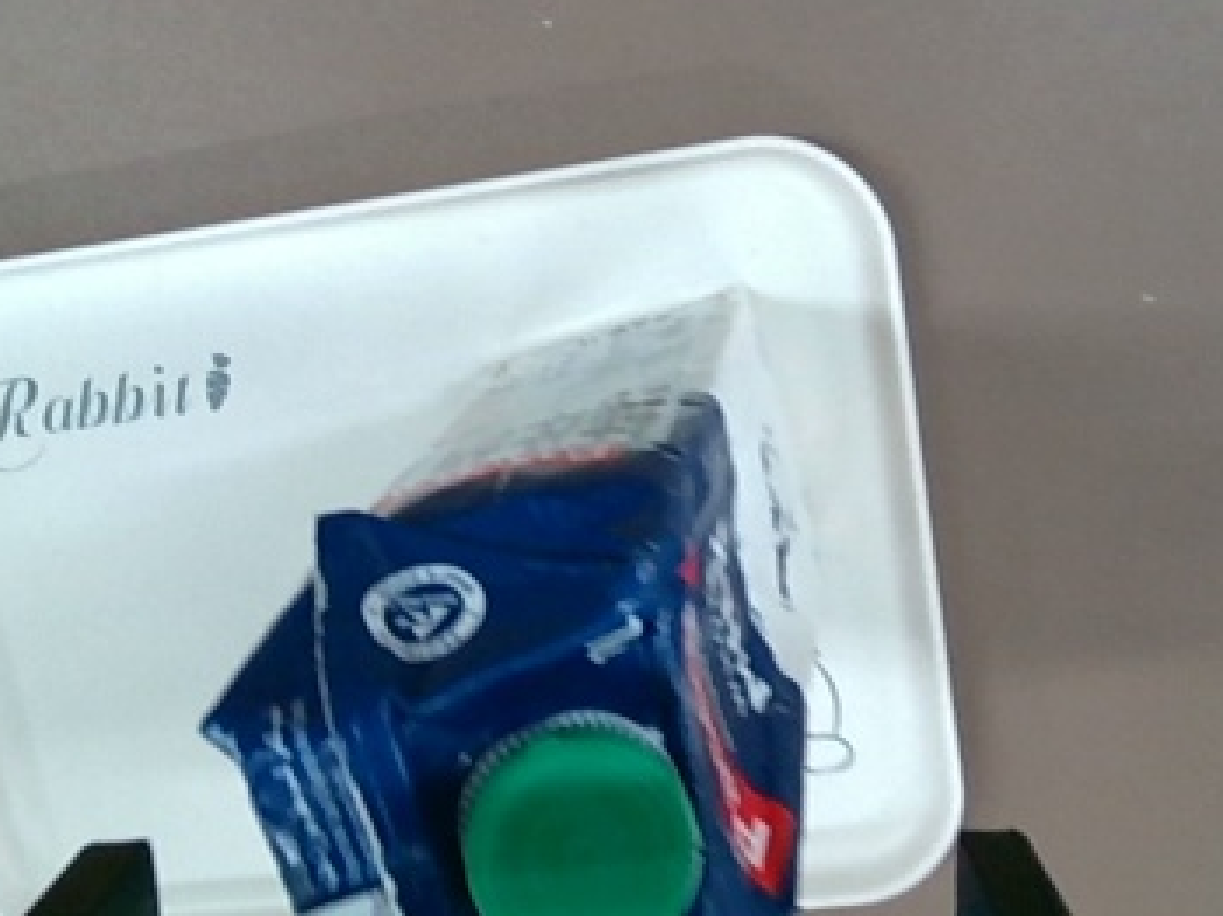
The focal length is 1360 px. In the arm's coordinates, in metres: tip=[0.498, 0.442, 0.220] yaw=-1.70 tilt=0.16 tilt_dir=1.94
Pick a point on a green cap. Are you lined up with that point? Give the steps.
Green cap: at (574, 865)
Going straight down, the gripper lands at: (578, 804)
Gap right in the picture ≈ 0.000 m
Gap up in the picture ≈ -0.008 m
Picture right, in the arm's axes = (cos(yaw), sin(yaw)) = (cos(-1.70), sin(-1.70)) = (-0.129, -0.992)
Picture up, in the arm's axes = (-sin(yaw), cos(yaw)) = (0.992, -0.129)
Move = gap right × picture right + gap up × picture up = 0.000 × (-0.129, -0.992) + (-0.008) × (0.992, -0.129) = (-0.008, 0.001) m
Target = tip + move = (0.498, 0.442) + (-0.008, 0.001) = (0.490, 0.443) m
Distance to move = √((-0.008)² + 0.001²) = 0.008 m
Lined up (within 0.02 m)? 0.008 < 0.02, so yes
